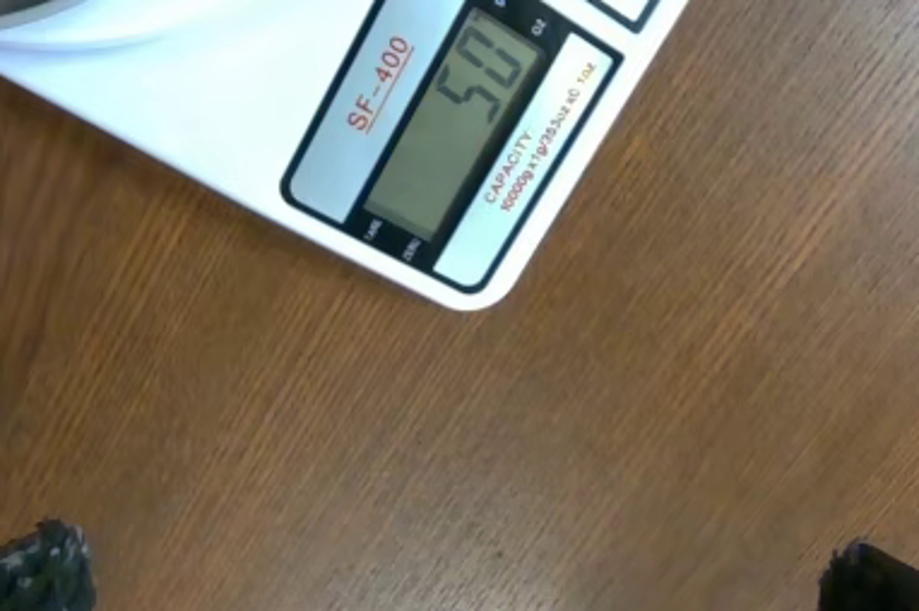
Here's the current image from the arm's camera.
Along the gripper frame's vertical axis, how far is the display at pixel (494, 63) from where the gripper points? 4.3 centimetres up
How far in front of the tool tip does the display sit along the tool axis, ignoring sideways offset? 11.4 centimetres
